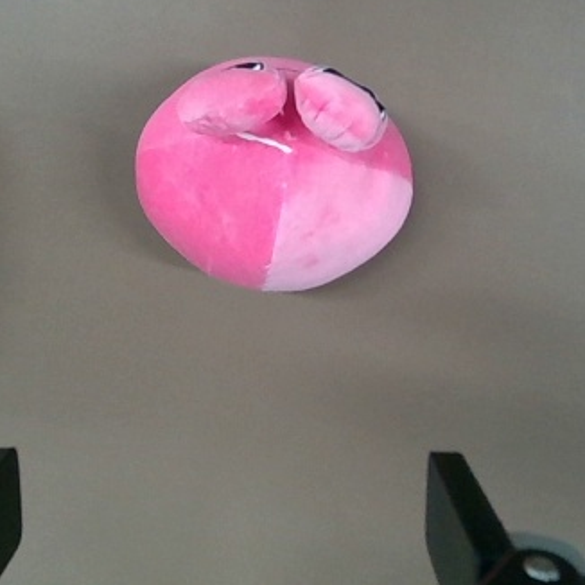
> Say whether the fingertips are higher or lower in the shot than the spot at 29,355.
Lower
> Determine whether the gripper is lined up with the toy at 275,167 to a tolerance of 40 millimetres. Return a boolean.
False
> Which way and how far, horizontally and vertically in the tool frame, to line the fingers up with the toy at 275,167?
12 millimetres right / 59 millimetres up
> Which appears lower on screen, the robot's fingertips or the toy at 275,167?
The robot's fingertips
